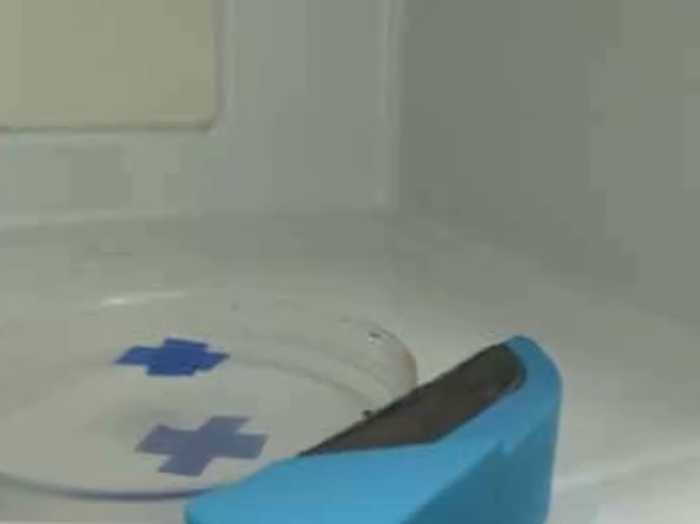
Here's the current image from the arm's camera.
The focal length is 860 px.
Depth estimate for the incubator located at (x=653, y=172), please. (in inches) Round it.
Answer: 10 in
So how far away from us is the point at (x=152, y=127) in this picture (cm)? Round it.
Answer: 37 cm
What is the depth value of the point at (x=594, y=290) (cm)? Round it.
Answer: 28 cm
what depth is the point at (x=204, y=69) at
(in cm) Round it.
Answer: 37 cm
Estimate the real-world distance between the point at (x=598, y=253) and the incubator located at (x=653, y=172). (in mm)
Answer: 37 mm
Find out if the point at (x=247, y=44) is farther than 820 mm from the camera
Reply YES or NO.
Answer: NO
